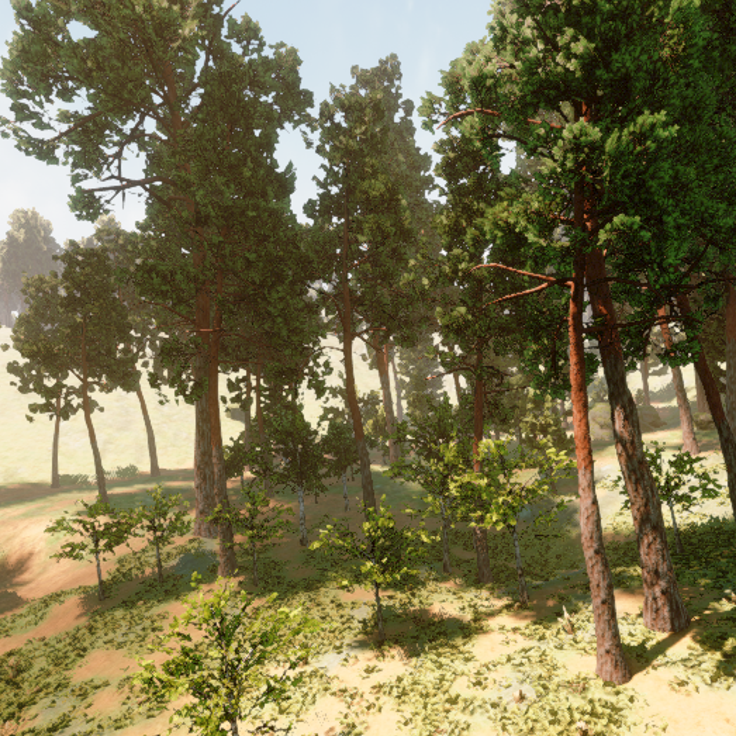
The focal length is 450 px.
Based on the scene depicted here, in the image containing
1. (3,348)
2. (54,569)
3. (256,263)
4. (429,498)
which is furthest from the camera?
(3,348)

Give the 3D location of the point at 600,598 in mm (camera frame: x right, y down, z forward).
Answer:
(6743, 6695, 12174)

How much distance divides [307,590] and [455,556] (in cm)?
935

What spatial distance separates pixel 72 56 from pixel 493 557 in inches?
1557

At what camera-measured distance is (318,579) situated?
81.8 ft

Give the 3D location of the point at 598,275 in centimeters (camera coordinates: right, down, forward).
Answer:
(824, -327, 1573)

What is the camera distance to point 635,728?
403 inches

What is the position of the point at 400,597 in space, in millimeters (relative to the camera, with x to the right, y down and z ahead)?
(1630, 11270, 21267)

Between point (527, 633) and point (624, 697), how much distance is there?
4.61 metres

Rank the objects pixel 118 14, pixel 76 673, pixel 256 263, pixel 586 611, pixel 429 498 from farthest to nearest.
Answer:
pixel 118 14
pixel 256 263
pixel 429 498
pixel 76 673
pixel 586 611

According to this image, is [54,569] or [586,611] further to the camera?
[54,569]

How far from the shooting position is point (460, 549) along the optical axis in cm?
2812

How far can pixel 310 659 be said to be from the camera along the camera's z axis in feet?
54.7

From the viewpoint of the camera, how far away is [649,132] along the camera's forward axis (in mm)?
9549

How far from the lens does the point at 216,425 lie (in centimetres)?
2746

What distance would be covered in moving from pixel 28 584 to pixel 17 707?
2116 centimetres

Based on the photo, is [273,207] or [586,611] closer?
[586,611]

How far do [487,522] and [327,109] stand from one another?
28045mm

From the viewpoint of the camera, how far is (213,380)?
1104 inches

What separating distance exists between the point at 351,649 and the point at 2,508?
4410cm

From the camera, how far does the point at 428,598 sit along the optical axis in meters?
20.9

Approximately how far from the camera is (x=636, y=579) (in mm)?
17813
